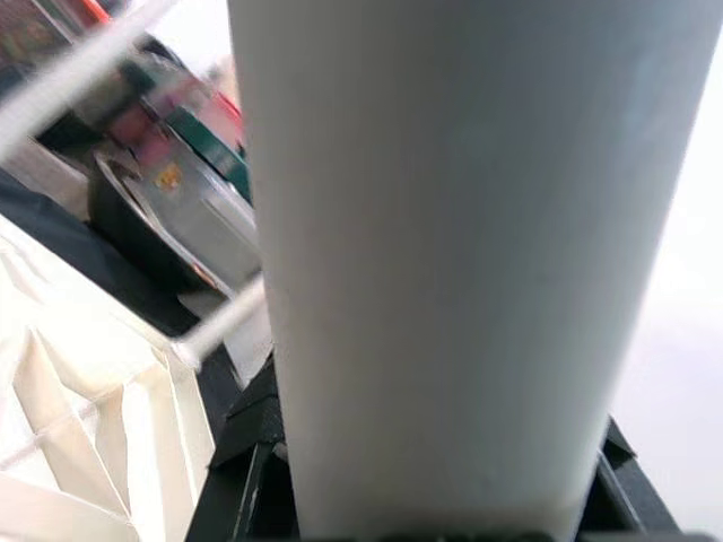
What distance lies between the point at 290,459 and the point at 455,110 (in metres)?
0.051

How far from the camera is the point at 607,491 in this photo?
0.221ft

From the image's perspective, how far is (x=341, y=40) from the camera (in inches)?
1.65

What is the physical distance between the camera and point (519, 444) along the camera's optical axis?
5.7 cm

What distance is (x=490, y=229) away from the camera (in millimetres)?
46

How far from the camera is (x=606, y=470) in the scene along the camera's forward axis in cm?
6.8

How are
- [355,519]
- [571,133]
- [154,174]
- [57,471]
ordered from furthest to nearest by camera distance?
[154,174], [57,471], [355,519], [571,133]

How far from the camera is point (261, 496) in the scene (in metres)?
0.066

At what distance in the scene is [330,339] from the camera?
0.056 m

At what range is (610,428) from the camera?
7.2 cm

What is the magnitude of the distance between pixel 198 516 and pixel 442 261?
5.0 centimetres

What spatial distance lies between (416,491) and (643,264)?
0.129ft

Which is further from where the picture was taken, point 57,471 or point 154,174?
point 154,174

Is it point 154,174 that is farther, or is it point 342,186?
point 154,174

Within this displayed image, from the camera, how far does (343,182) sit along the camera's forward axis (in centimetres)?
4.8

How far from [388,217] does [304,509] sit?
4.4 centimetres

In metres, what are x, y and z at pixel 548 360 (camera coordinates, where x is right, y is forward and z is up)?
(0.021, 0.053, -0.010)

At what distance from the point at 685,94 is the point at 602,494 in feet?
0.179

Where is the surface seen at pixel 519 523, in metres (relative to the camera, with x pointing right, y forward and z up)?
(0.021, 0.063, -0.034)

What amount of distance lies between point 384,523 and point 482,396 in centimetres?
2.4

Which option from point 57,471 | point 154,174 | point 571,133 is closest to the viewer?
point 571,133

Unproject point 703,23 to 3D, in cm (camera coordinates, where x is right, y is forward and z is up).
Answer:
(3.1, 4.2, 2.3)
